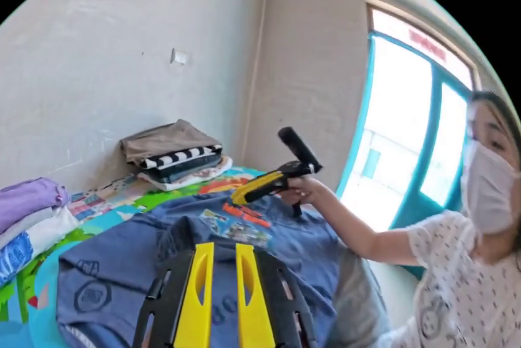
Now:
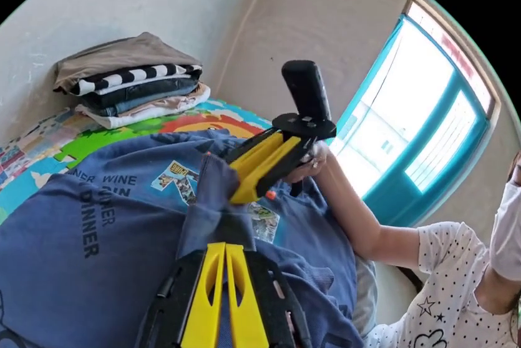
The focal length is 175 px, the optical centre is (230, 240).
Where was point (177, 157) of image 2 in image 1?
[208, 207]
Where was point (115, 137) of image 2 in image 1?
[170, 196]
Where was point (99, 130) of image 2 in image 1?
[159, 191]
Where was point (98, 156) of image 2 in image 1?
[162, 206]
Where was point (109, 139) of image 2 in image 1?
[167, 197]
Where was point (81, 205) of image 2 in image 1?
[155, 230]
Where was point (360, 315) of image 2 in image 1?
[367, 317]
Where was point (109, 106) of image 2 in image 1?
[165, 176]
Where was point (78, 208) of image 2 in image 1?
[154, 231]
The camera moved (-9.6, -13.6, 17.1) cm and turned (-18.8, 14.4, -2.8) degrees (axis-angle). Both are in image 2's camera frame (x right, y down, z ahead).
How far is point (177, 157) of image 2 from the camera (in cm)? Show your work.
Same point in image 1: (208, 207)
Lens distortion: too large to triangulate
Depth by eye ≈ 31.6 cm
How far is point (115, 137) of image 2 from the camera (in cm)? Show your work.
Same point in image 1: (170, 196)
Lens distortion: too large to triangulate
Depth by eye ≈ 34.5 cm
